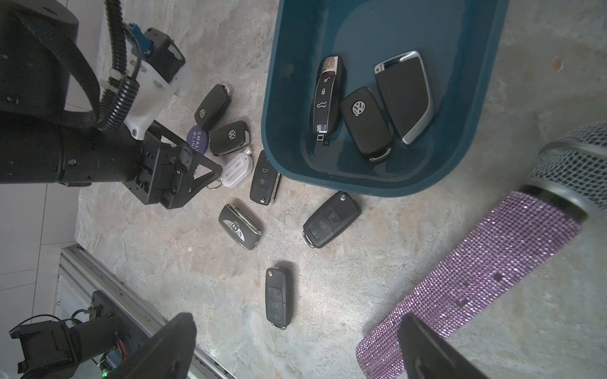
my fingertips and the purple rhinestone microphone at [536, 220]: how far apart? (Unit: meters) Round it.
0.17
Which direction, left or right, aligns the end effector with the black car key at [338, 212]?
right
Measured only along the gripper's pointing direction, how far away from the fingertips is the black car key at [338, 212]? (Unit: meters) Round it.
0.13
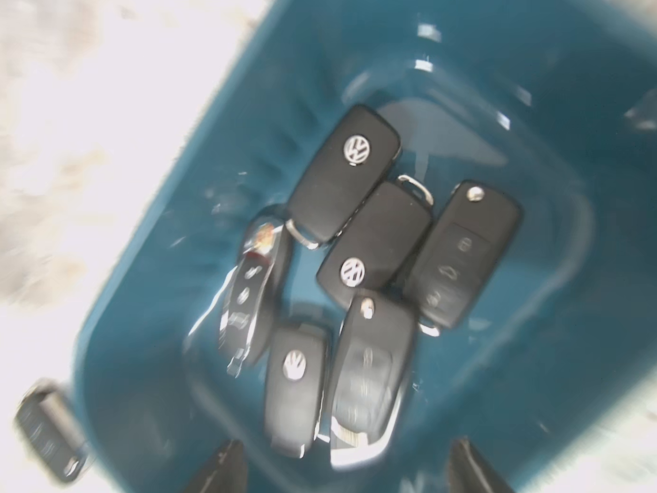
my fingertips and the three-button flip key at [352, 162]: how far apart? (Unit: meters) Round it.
0.12
